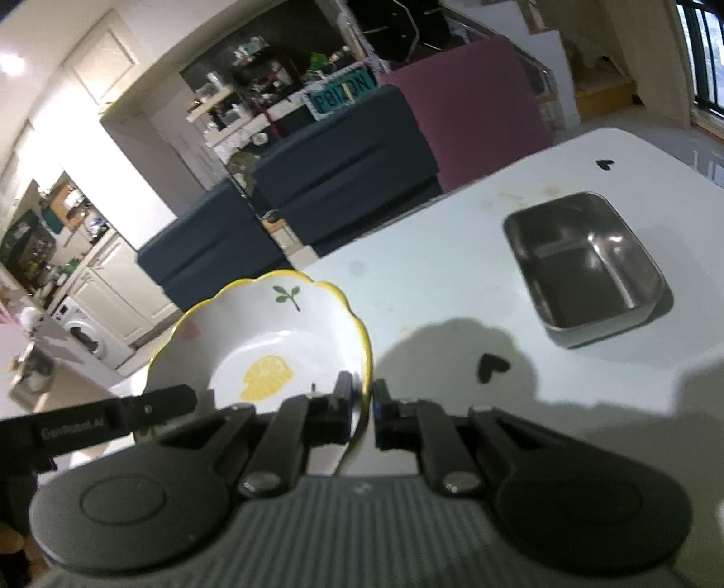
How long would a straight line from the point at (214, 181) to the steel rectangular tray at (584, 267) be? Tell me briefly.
roughly 2.32m
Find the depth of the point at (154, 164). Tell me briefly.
1.61m.
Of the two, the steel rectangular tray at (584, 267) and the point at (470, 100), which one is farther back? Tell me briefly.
It would be the point at (470, 100).
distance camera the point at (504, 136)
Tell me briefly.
The point at (504, 136) sits about 1.46m away.
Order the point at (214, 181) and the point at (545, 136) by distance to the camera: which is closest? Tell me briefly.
It looks like the point at (545, 136) is nearer.
